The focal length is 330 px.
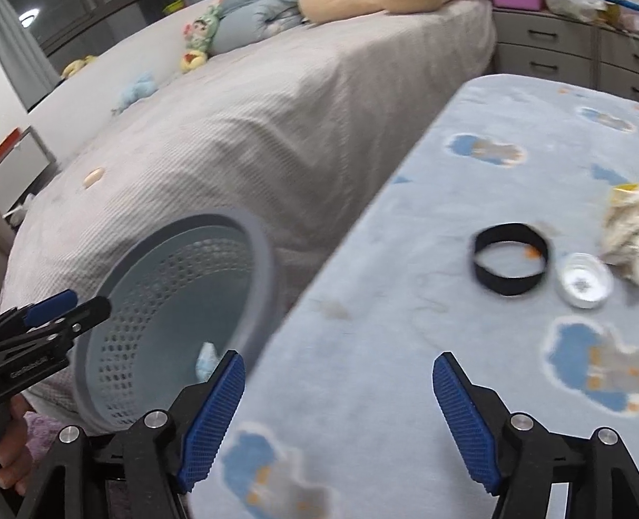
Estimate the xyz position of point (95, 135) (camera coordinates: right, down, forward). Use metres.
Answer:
(-1.158, -0.643, 1.278)

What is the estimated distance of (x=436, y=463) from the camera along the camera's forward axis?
13.8 centimetres

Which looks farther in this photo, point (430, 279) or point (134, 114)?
point (134, 114)

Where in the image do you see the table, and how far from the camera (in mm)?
(392,447), 152 mm

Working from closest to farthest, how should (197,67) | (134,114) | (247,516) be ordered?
(247,516) → (134,114) → (197,67)

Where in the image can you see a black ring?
(511, 259)

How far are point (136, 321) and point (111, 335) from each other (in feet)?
0.15

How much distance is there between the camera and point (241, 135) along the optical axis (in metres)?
0.46

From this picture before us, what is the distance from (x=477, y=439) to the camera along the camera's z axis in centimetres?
6.8

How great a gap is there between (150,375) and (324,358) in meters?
0.30

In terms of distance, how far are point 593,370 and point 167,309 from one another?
1.527 ft

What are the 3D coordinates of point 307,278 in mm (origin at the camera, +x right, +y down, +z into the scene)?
(-24, 37, 643)

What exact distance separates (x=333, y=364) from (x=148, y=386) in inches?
11.85

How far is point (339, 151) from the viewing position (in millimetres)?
596

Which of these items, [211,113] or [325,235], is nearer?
[211,113]

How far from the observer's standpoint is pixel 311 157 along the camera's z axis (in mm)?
551

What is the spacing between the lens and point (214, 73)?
84.0 centimetres

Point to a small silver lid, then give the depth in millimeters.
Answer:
(583, 281), 167 millimeters

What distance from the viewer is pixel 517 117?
315 mm

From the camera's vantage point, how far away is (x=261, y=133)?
18.57 inches
